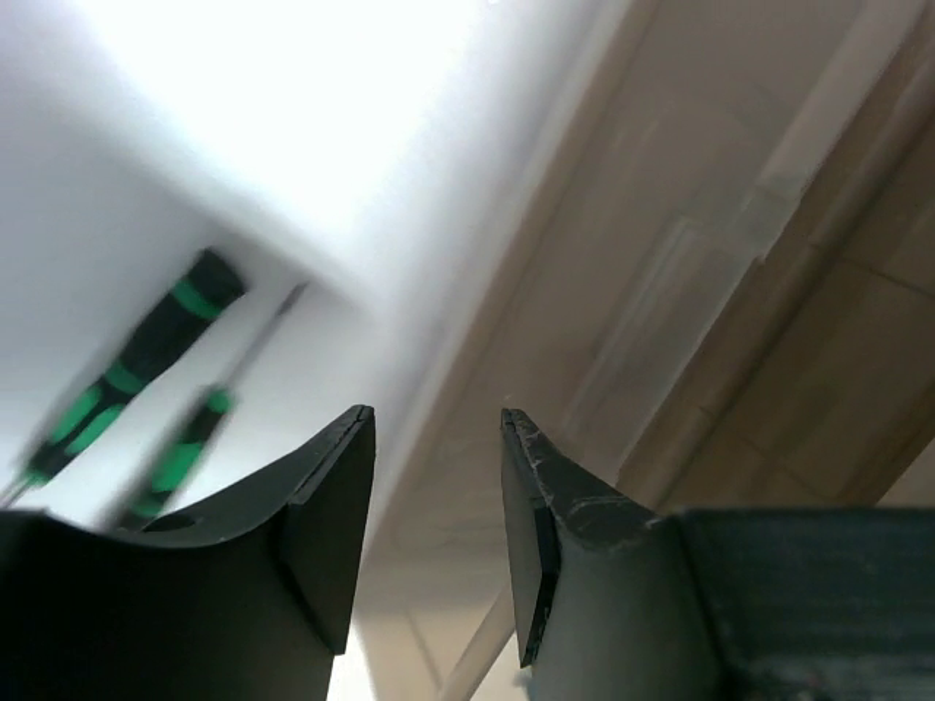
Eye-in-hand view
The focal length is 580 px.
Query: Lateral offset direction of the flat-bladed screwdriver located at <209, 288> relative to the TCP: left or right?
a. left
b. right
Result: a.
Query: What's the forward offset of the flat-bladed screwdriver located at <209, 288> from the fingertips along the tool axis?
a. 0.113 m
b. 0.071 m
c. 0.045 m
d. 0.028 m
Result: c.
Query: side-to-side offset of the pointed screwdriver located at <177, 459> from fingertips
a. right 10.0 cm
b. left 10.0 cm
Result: b.
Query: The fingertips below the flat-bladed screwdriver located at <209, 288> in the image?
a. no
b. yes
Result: b.
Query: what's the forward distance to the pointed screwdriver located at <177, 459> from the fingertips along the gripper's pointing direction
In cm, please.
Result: 2.4 cm
